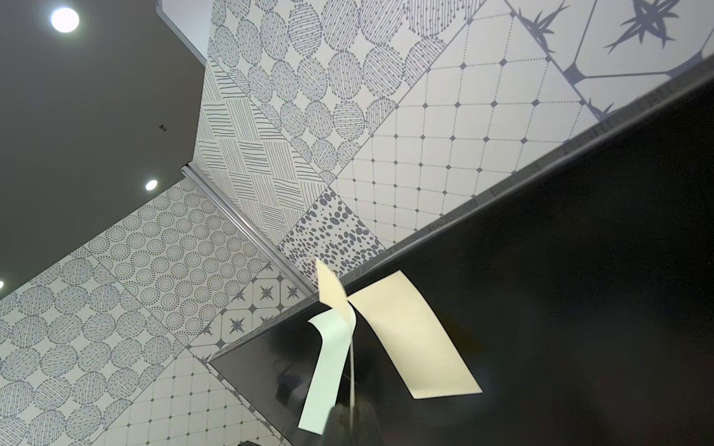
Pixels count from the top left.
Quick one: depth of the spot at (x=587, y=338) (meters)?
0.141
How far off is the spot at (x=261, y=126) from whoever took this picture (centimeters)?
68.6
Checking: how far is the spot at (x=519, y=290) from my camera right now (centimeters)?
14.5
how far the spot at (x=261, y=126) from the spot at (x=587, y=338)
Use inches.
26.2
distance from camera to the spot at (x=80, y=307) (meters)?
0.730
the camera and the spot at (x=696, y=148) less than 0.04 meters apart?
Nope
